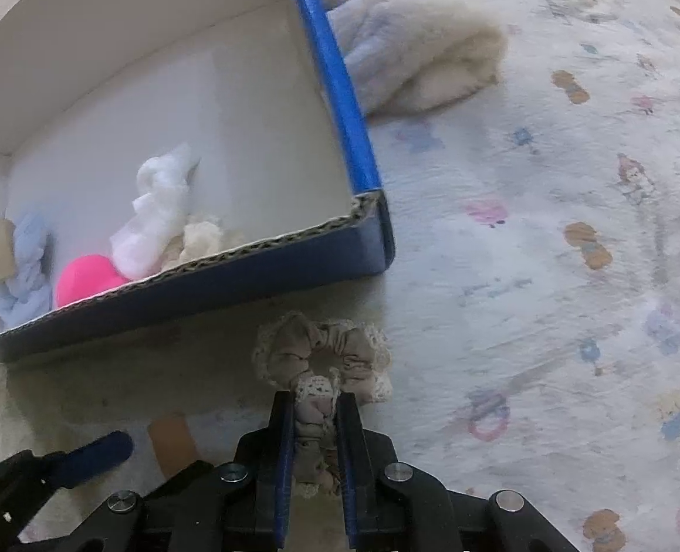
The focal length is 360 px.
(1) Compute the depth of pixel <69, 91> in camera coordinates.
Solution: 21.3 cm.
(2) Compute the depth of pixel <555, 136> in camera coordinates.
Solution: 17.4 cm.
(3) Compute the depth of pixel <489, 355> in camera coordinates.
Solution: 14.9 cm.
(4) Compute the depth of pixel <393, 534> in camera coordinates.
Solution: 5.8 cm.
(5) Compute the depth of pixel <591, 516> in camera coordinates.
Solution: 11.2 cm.
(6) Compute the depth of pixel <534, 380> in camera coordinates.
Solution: 14.1 cm.
